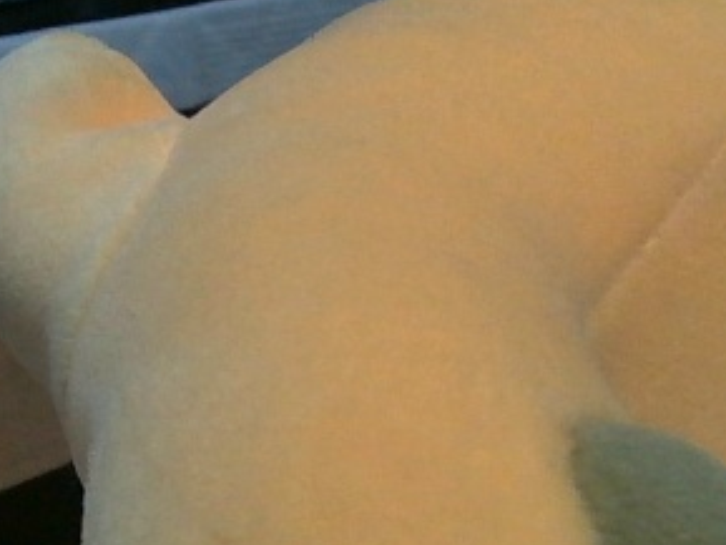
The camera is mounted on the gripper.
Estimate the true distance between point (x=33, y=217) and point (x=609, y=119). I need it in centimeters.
~7.1 centimeters
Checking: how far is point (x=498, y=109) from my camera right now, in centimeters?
~11.2 centimeters
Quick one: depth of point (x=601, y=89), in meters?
~0.119 meters
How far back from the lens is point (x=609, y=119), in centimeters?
~11.6 centimeters
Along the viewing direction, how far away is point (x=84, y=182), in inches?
~4.9 inches
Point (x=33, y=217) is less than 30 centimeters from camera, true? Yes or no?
yes
